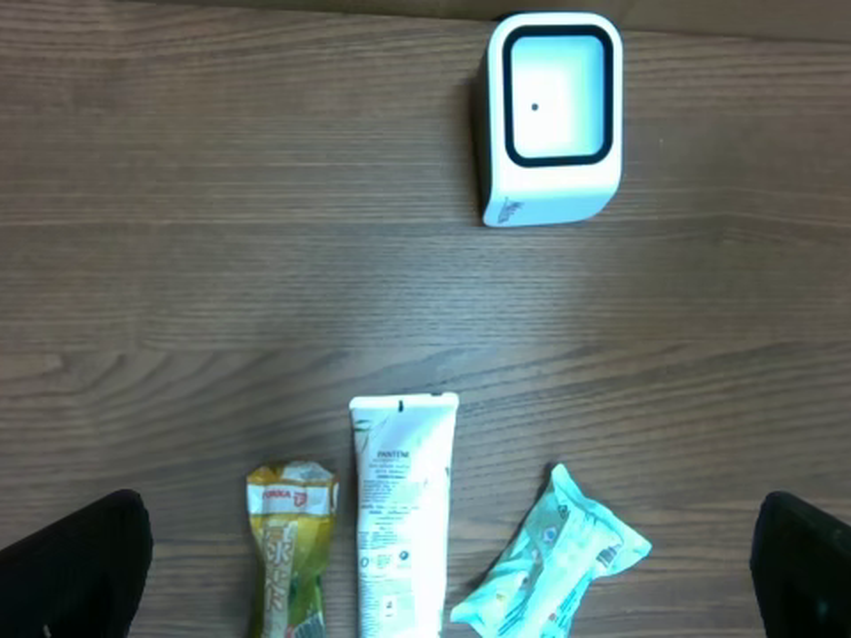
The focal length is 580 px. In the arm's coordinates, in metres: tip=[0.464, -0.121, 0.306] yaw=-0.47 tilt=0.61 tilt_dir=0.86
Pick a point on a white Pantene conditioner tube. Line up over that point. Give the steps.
White Pantene conditioner tube: pixel (401, 424)
Where the gripper would land: (368, 429)
Error right in the image ≈ 0.021 m
Error up in the image ≈ 0.003 m
Image right, in the arm's axes = (cos(yaw), sin(yaw)) = (cos(-0.47), sin(-0.47)) = (0.892, -0.453)
Image up, in the arm's axes = (-sin(yaw), cos(yaw)) = (0.453, 0.892)
Move = error right × image right + error up × image up = 0.021 × (0.892, -0.453) + 0.003 × (0.453, 0.892) = (0.020, -0.007) m
New position = tip + move = (0.464, -0.121) + (0.020, -0.007) = (0.484, -0.128) m
Length of the move = √(0.020² + (-0.007)²) = 0.021 m
Lined up to begin with (within 0.02 m)? 0.021 ≥ 0.02, so no
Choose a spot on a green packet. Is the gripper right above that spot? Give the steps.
Green packet: pixel (575, 546)
Where the gripper would land: (368, 429)
Error right in the image ≈ 0.136 m
Error up in the image ≈ -0.076 m
Image right, in the arm's axes = (cos(yaw), sin(yaw)) = (cos(-0.47), sin(-0.47)) = (0.892, -0.453)
Image up, in the arm's axes = (-sin(yaw), cos(yaw)) = (0.453, 0.892)
Move = error right × image right + error up × image up = 0.136 × (0.892, -0.453) + (-0.076) × (0.453, 0.892) = (0.087, -0.129) m
New position = tip + move = (0.464, -0.121) + (0.087, -0.129) = (0.551, -0.250) m
Length of the move = √(0.087² + (-0.129)²) = 0.156 m
Lined up (within 0.02 m)? 0.156 ≥ 0.02, so no
